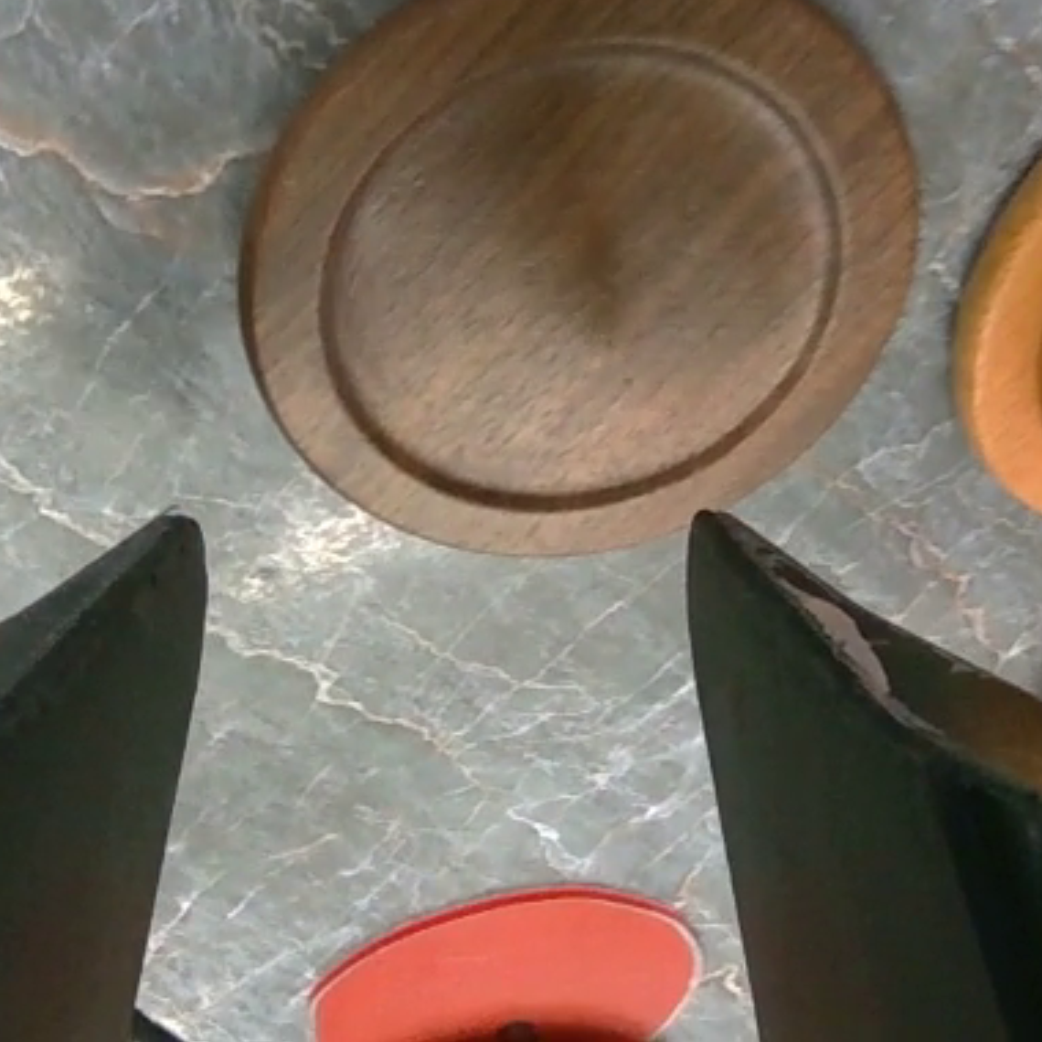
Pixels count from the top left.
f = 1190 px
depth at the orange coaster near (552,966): 26 cm
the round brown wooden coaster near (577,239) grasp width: 9 cm
